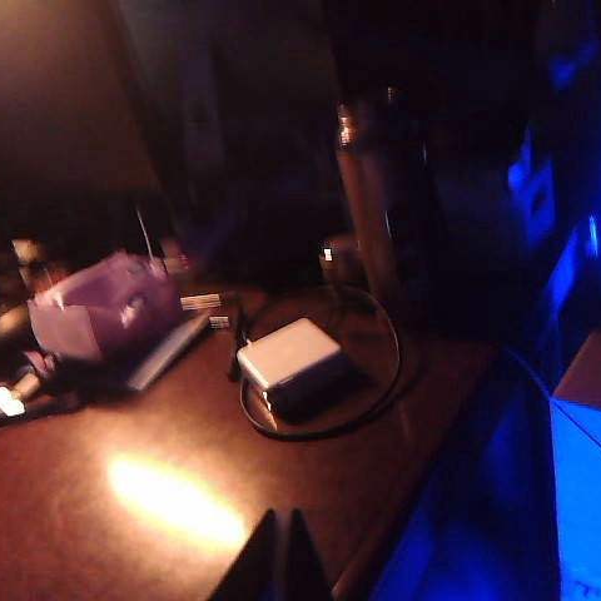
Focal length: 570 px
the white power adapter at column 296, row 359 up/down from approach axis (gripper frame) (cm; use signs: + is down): 23
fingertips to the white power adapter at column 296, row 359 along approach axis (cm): 34
